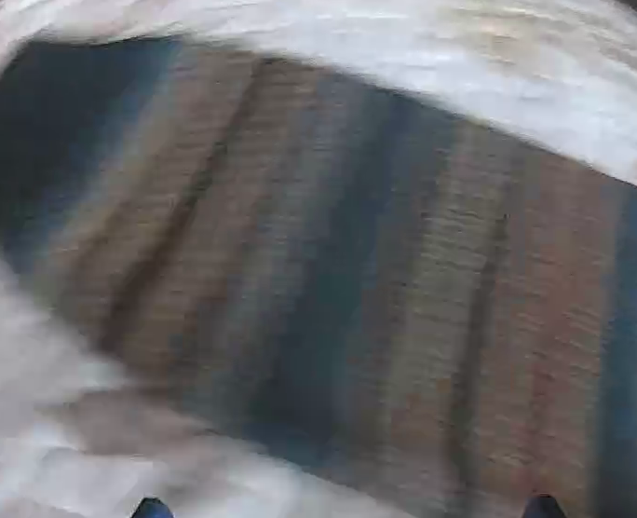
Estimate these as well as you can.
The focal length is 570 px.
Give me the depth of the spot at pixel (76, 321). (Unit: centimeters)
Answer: About 18.4 cm.
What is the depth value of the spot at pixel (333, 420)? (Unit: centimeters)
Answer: About 17.9 cm.
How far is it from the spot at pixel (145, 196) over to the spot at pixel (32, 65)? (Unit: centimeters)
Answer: About 10.6 cm.
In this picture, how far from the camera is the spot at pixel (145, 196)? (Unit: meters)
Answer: About 0.209 m.
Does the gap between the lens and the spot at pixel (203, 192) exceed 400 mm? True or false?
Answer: False.
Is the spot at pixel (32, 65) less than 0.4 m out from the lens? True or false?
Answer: True.
